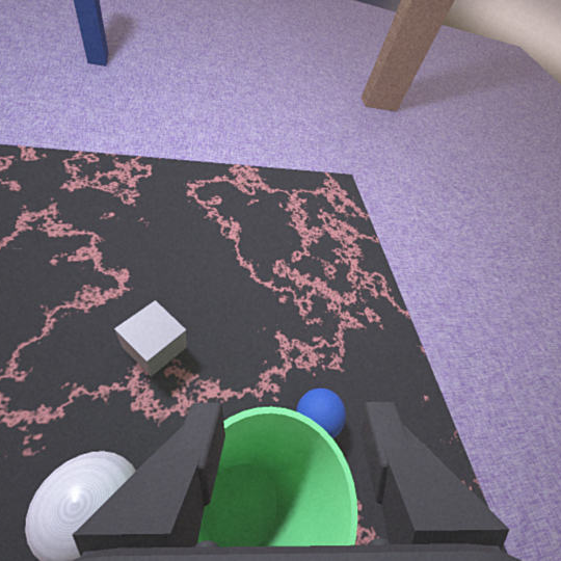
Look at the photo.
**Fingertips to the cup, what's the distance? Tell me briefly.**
The cup is 15.2 centimetres away.

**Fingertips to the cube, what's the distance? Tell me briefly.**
The cube is 17.3 centimetres away.

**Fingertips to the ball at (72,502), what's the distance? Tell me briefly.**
The ball at (72,502) is 14.5 centimetres away.

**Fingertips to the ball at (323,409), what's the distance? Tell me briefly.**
The ball at (323,409) is 14.5 centimetres away.

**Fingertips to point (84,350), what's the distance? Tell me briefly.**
Point (84,350) is 22.7 centimetres away.

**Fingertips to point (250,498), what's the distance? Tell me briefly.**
Point (250,498) is 16.6 centimetres away.

